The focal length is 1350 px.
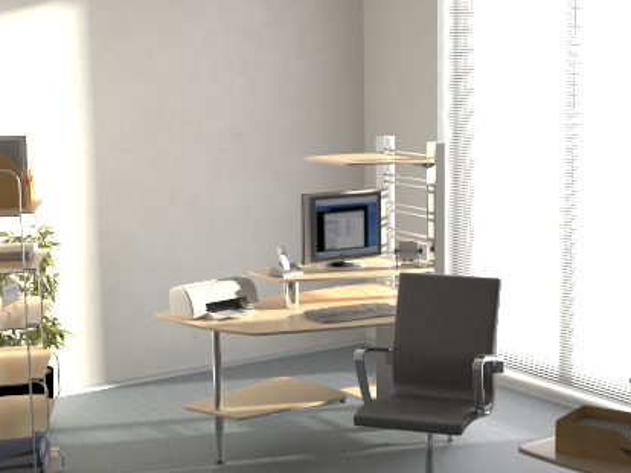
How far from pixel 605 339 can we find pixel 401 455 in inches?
56.9

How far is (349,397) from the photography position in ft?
26.3

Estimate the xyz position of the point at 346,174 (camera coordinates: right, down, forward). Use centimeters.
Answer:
(21, -42, 916)

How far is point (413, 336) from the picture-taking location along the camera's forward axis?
6189mm

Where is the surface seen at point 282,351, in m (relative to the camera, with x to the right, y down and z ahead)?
(-0.22, 0.77, 9.05)

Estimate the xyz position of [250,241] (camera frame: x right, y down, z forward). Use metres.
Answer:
(-0.41, 0.04, 8.81)

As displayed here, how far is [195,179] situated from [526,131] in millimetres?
2080

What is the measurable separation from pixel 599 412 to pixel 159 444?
3.12m

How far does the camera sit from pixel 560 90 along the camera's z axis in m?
7.64

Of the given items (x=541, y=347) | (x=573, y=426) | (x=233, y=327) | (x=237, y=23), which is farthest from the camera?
(x=237, y=23)

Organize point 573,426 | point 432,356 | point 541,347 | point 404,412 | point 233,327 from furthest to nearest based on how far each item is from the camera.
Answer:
point 541,347, point 233,327, point 432,356, point 404,412, point 573,426

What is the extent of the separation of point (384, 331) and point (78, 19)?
258 centimetres

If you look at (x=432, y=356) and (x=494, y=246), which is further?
(x=494, y=246)

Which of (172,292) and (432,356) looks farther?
(172,292)

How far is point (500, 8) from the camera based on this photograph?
818 centimetres

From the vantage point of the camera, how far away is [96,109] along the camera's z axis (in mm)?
8132

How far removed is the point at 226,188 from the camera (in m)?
8.66

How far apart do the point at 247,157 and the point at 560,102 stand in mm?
2083

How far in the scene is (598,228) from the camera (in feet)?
25.1

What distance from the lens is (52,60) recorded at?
795 centimetres

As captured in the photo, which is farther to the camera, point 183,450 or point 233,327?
point 183,450

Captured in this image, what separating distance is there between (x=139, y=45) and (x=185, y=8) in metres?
0.38

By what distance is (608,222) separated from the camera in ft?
24.3
